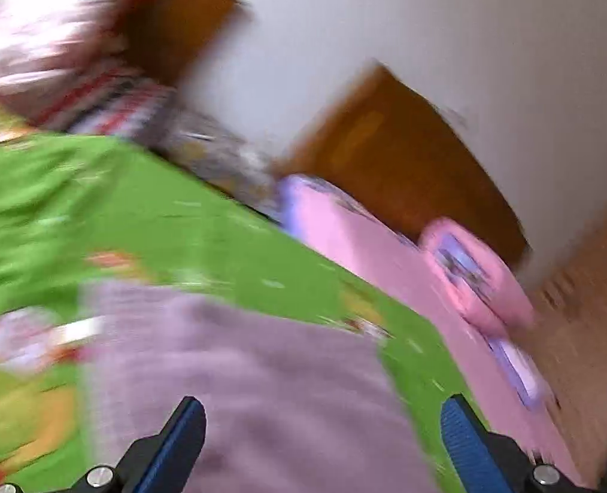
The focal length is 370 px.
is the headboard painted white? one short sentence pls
No, the headboard is brown and looks like wood.
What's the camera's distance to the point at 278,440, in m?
approx. 0.21 meters
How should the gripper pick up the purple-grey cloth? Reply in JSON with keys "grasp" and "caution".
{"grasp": "pinch an edge or a raised fold of the cloth and lift slowly", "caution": "avoid catching the fabric underneath along with it"}
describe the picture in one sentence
A blurry, tilted view of a bed with a green patterned cover, a purple-grey cloth lying on it, pink items and a brown headboard behind, and two gripper fingers at the bottom edge.
